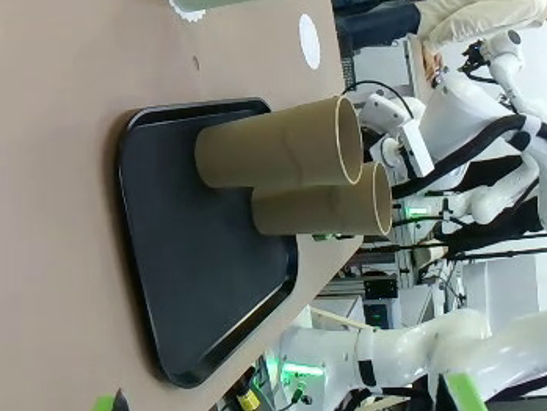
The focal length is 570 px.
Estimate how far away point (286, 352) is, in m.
1.053
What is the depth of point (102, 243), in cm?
43.7
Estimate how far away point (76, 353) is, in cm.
39.4
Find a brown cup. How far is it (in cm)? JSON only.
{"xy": [303, 145], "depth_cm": 52.0}
